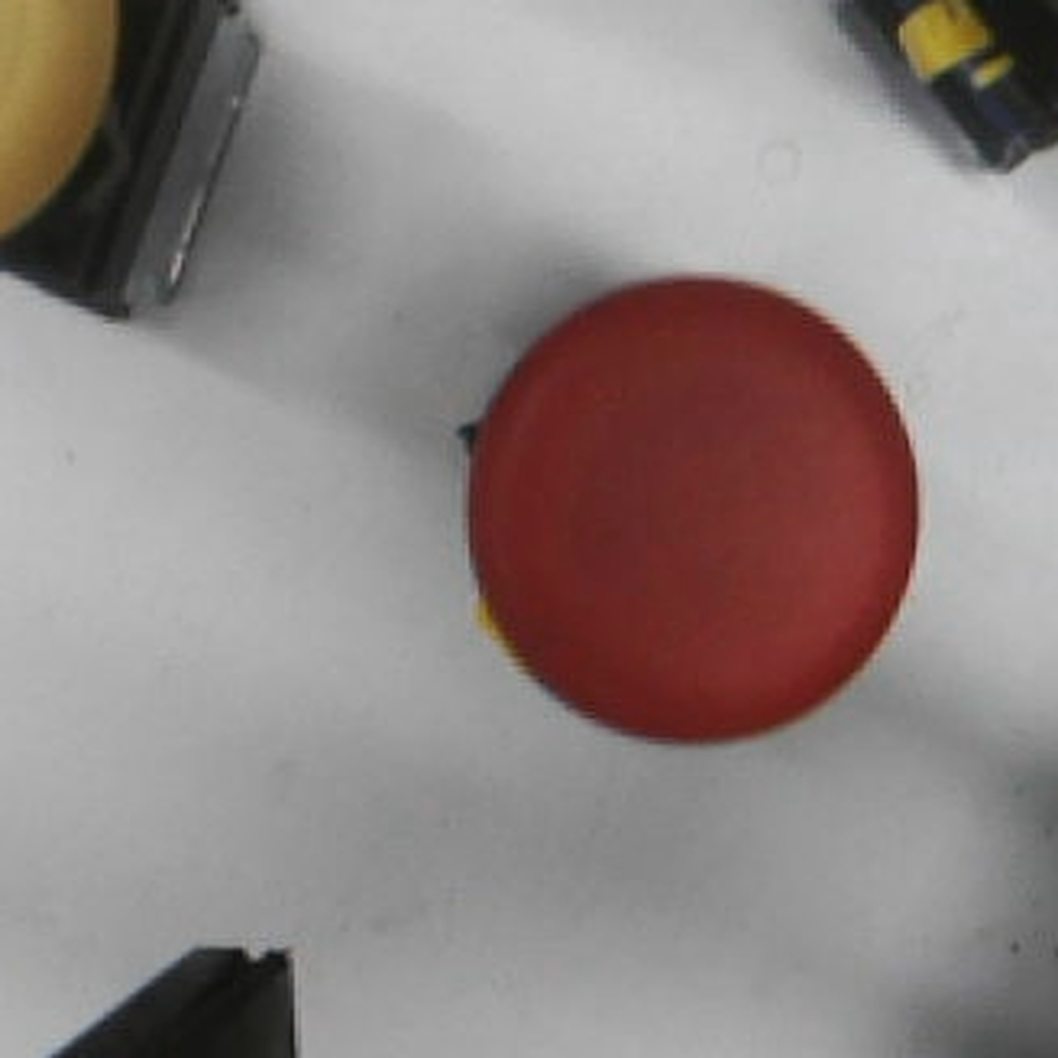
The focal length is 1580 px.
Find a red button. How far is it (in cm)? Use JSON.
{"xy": [694, 461], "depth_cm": 13.3}
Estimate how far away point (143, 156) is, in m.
0.162
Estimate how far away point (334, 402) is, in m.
0.200
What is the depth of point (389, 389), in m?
0.201
